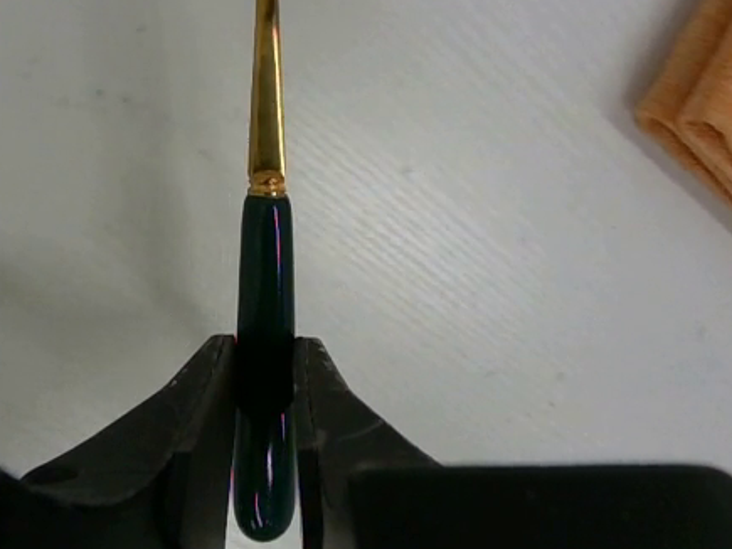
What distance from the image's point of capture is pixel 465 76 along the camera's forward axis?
203 millimetres

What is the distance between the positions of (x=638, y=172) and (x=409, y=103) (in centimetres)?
9.0

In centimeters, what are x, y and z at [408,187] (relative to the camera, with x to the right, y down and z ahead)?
(1.2, -2.6, 20.2)

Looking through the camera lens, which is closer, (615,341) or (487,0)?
(487,0)

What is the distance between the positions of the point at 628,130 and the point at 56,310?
190 mm

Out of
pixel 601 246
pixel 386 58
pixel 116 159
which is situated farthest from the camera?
pixel 601 246

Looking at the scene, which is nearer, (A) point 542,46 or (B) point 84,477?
(B) point 84,477

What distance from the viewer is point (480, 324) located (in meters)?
0.220

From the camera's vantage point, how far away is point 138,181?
0.171 m

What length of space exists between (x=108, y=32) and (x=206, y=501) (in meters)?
0.129

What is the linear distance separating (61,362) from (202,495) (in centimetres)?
10.8

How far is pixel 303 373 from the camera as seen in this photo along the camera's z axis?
113mm

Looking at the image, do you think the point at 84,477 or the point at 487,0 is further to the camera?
the point at 487,0

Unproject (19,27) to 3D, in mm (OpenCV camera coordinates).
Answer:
(-86, -61, 154)

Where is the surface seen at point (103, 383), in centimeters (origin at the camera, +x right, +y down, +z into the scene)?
(-7.2, 3.0, 17.5)

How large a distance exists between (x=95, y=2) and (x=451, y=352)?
14.6 centimetres

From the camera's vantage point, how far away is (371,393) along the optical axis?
0.208 m

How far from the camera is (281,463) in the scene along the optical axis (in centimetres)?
14.8

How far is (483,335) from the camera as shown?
22.1 centimetres

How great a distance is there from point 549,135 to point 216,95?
0.108 metres

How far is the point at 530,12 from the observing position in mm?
209

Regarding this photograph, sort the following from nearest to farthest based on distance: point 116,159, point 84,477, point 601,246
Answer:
point 84,477 < point 116,159 < point 601,246

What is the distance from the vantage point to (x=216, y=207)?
180mm
